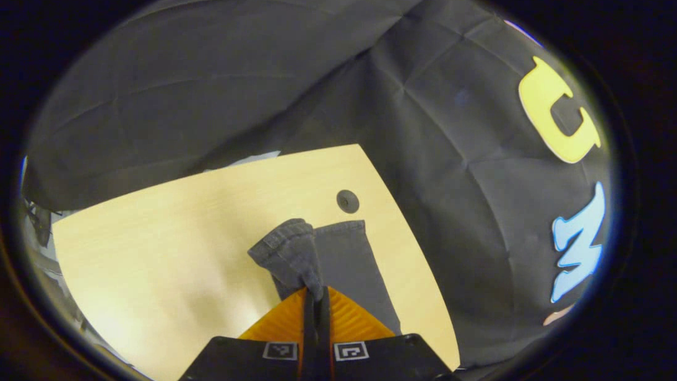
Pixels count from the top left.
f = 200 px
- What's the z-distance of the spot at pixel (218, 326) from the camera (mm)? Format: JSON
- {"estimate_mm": 180}
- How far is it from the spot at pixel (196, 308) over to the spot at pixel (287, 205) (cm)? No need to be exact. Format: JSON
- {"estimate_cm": 25}
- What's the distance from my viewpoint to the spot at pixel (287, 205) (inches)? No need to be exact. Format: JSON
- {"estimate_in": 13}
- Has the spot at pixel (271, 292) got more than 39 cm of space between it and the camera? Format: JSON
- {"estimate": false}
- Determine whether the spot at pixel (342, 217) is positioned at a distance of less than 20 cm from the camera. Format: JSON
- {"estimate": false}
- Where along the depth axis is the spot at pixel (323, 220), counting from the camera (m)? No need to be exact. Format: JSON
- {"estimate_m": 0.35}
